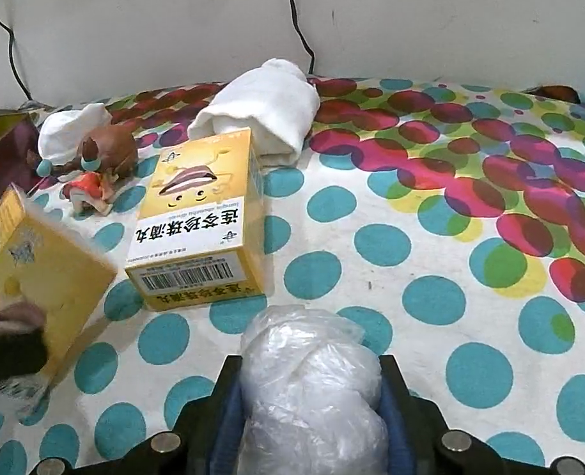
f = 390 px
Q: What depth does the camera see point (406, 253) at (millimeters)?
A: Roughly 156 millimeters.
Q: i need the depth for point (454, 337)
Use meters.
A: Looks like 0.126 meters.
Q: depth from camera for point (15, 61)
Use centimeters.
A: About 38.5 centimeters.
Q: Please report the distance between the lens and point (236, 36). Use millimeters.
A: Close to 296 millimeters.
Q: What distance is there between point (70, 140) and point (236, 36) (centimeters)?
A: I'd say 15.6 centimeters.
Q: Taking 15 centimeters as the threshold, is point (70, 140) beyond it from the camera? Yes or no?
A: Yes
